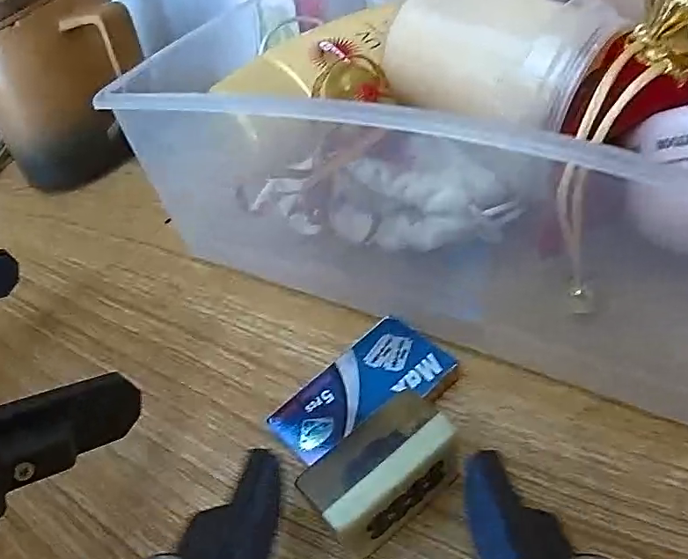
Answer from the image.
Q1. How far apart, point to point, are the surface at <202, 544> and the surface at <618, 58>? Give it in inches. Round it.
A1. 6 inches

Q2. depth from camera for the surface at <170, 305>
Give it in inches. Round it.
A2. 7 inches

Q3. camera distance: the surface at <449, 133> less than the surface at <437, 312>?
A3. Yep

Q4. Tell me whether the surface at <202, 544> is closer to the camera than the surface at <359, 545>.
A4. Yep

